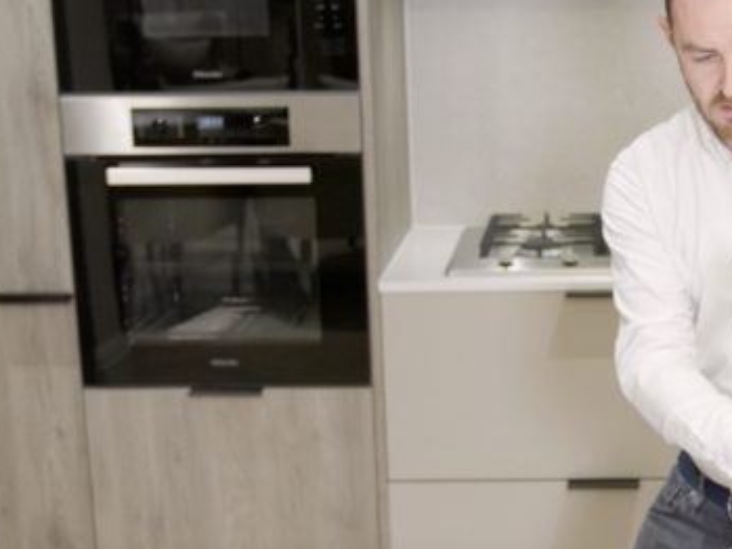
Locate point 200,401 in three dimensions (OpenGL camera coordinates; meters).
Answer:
(-0.33, -0.26, -3.43)

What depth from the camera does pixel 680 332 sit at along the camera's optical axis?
218 cm

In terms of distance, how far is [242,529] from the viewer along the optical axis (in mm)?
3471

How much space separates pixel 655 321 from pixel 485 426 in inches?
46.8

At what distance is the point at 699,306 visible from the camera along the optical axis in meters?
2.24

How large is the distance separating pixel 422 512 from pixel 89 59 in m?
1.12

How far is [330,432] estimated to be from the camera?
3399 millimetres

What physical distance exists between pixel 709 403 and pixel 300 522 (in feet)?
5.12

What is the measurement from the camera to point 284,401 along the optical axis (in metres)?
3.40

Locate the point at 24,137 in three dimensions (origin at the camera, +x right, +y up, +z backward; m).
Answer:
(-0.66, 0.27, -3.35)

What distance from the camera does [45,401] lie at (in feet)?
11.4

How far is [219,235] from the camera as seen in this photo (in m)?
3.39

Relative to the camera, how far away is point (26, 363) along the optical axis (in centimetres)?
346

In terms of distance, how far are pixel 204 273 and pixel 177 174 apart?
8.6 inches

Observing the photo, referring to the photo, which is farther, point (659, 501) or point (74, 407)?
point (74, 407)

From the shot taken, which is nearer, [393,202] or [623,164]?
[623,164]

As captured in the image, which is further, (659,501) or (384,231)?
(384,231)

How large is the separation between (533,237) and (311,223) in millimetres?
541

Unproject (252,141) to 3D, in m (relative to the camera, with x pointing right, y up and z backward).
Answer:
(-0.22, 0.26, -3.31)

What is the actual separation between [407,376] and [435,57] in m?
0.88

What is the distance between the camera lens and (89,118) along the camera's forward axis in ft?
10.9
